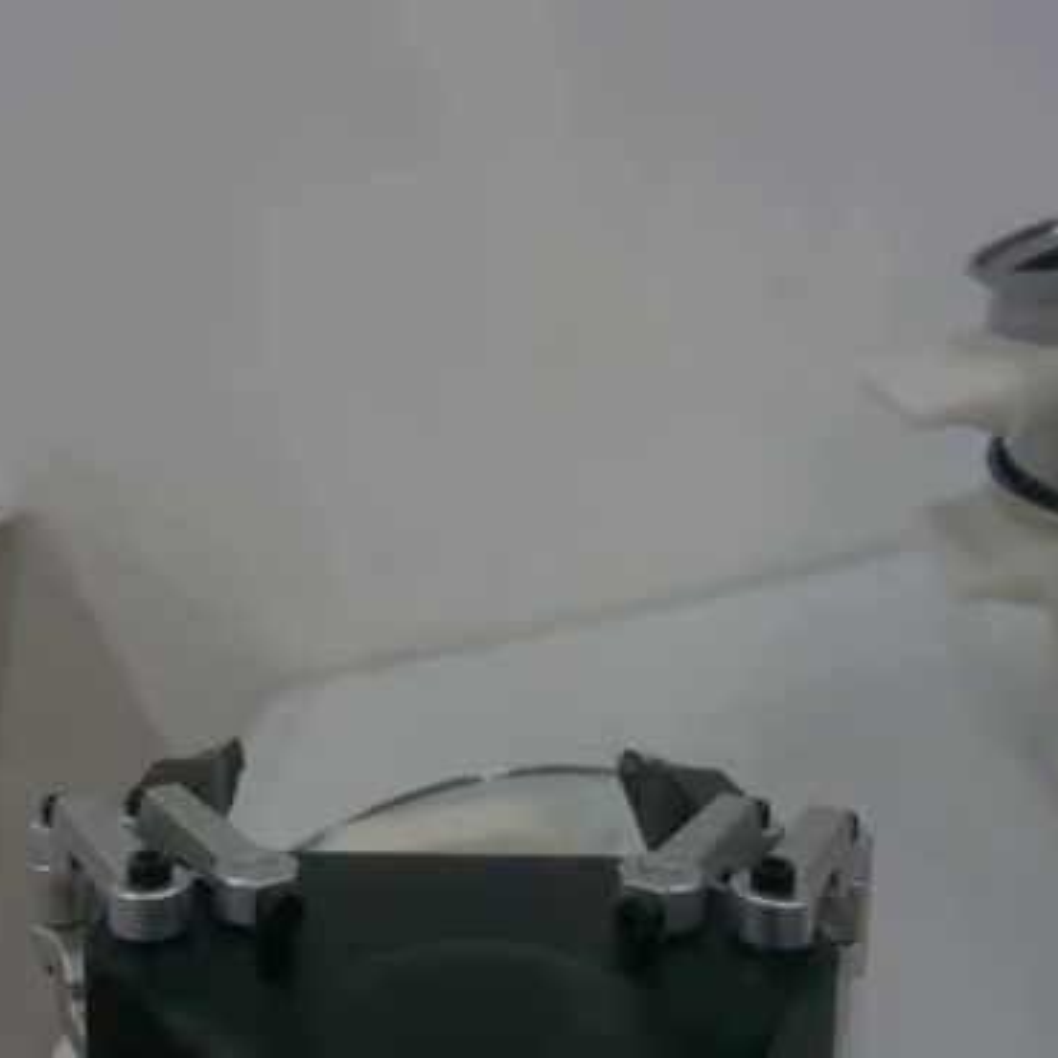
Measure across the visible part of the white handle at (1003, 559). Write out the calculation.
Actual span ≈ 3.0 cm
Edge pixels: (977, 599), (1024, 527)
Apparent span = √((1024 - 977)² + (599 - 527)²) = 86 px
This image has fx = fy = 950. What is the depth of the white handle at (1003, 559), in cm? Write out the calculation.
Distance from the camera = focal length · actual span / apparent span = 950 · 3.0 / 86 = 33.1 cm
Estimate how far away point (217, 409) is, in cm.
71.1
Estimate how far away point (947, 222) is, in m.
0.59
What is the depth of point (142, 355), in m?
0.71
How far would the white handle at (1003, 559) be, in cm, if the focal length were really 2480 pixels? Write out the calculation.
Distance from the camera = focal length · actual span / apparent span = 2480 · 3.0 / 86 = 86.5 cm
